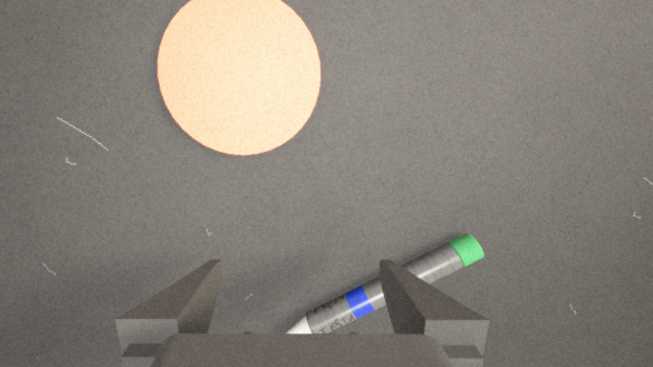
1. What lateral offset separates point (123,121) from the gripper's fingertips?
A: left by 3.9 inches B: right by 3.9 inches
A: left by 3.9 inches
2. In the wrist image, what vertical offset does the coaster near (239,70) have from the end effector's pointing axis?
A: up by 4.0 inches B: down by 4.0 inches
A: up by 4.0 inches
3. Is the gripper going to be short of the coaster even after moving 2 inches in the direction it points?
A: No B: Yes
A: No
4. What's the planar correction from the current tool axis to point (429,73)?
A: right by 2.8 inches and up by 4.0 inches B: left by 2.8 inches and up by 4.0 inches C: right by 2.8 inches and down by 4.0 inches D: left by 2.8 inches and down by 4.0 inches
A: right by 2.8 inches and up by 4.0 inches
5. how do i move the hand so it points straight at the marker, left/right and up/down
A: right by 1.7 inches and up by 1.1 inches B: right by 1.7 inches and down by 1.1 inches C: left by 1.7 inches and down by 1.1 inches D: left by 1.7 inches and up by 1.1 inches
B: right by 1.7 inches and down by 1.1 inches
